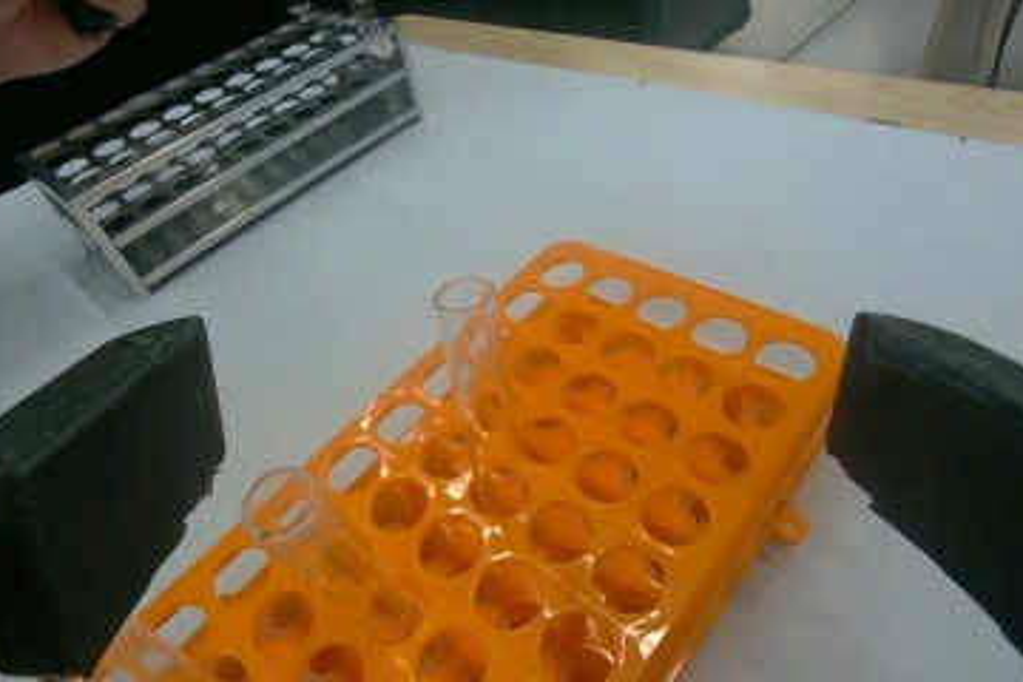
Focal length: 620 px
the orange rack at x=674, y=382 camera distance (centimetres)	20.6
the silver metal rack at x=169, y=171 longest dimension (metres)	0.239
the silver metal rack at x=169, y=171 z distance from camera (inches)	14.5
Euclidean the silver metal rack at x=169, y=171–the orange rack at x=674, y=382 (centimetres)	32.1
